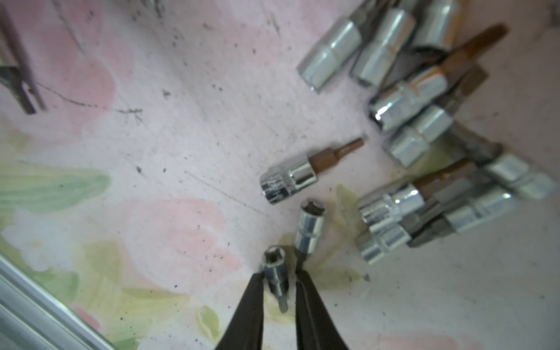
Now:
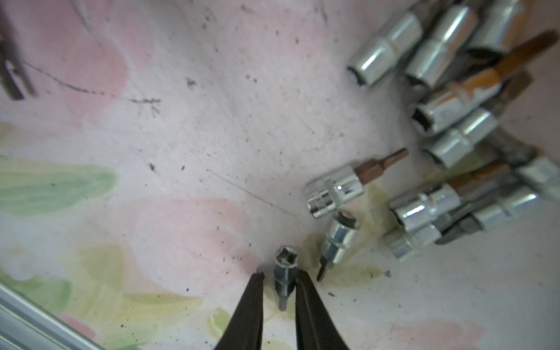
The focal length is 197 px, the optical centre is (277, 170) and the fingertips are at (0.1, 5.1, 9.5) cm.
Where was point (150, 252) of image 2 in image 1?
[141, 248]
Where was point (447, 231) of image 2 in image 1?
[419, 233]
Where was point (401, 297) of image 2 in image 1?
[384, 304]
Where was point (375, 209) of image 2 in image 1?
[346, 210]
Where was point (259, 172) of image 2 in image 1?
[231, 173]
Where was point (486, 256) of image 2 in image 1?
[472, 262]
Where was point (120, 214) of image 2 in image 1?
[115, 212]
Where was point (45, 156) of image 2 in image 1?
[54, 161]
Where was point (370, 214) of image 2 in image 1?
[341, 214]
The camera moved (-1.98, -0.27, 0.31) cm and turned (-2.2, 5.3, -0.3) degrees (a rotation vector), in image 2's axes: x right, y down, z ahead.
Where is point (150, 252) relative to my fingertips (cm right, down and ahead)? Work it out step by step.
In image 1: (141, 248)
Lens distortion: small
With the camera's turn undone = (141, 248) rotated by (2.2, -5.3, 0.3) degrees = (114, 244)
Shift in x = 114 - 150 = -36 px
Pixels from centre = 114 - 277 = -163 px
Depth = (focal length * move right - pixels from centre * move ahead) / shift = (197 * (-1.98) - (-163) * 0.31) / (-36) = (-390.06 - (-50.53)) / (-36) = -339.53 / (-36) = 9.4 cm
Right of the camera: about -6.1 cm
Down from the camera: about 3.7 cm
Offset = (right, down, depth) - fingertips = (-6.1, 3.7, 9.4) - (0.1, 5.1, 9.5) = (-6.2, -1.4, -0.1) cm
If I closed now, would that point be between the fingertips? no
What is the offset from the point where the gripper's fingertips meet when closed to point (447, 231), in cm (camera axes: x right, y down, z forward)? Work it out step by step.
In image 1: (419, 233)
Lens distortion: small
With the camera's turn undone = (419, 233) rotated by (2.2, -5.3, 0.3) degrees = (391, 222)
Shift in x = 391 - 447 = -56 px
Pixels from centre = 391 - 277 = 114 px
Depth = (focal length * move right - pixels from centre * move ahead) / shift = (197 * (-1.98) - 114 * 0.31) / (-56) = (-390.06 - 35.34) / (-56) = -425.4 / (-56) = 7.6 cm
Right of the camera: about 6.6 cm
Down from the camera: about 2.2 cm
Offset = (right, down, depth) - fingertips = (6.6, 2.2, 7.6) - (0.1, 5.1, 9.5) = (6.5, -2.9, -1.9) cm
If I closed now, would that point be between the fingertips? no
